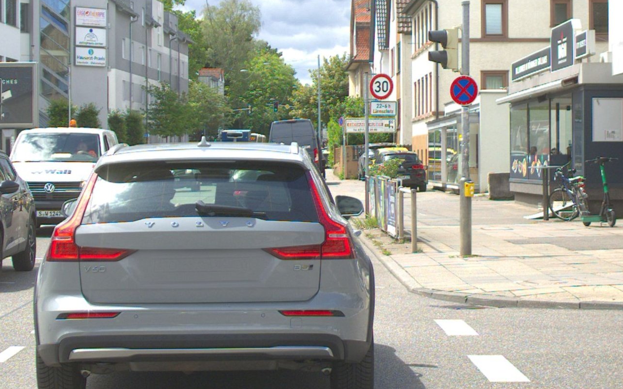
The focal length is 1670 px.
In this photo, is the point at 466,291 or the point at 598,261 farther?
the point at 598,261

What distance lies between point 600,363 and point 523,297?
5.24m

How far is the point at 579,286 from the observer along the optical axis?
17011 millimetres

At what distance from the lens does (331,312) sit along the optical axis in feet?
27.2

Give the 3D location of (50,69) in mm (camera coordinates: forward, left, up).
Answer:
(72496, 11347, 5422)

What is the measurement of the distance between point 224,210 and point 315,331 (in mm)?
1974

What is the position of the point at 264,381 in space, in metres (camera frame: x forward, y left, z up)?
(8.67, 0.25, -0.97)

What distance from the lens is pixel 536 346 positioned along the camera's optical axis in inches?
493

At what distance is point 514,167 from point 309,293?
4295 centimetres

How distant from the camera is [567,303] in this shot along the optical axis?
15.8 meters

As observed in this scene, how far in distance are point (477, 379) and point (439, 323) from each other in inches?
157

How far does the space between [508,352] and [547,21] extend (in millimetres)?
55044

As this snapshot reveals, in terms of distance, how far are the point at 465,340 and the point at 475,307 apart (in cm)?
356

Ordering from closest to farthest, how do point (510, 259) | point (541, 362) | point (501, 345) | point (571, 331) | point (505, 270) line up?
1. point (541, 362)
2. point (501, 345)
3. point (571, 331)
4. point (505, 270)
5. point (510, 259)

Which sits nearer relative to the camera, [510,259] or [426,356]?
[426,356]

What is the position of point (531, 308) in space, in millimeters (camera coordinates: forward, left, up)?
(16161, -2118, -1093)

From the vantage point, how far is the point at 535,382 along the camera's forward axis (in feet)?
34.1

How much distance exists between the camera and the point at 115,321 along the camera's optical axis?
8204mm

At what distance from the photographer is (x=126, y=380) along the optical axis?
8.98 meters

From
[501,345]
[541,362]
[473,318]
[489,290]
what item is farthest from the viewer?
[489,290]

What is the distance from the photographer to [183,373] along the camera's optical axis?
8.49 meters

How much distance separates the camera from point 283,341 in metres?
8.14

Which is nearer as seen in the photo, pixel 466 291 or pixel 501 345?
pixel 501 345
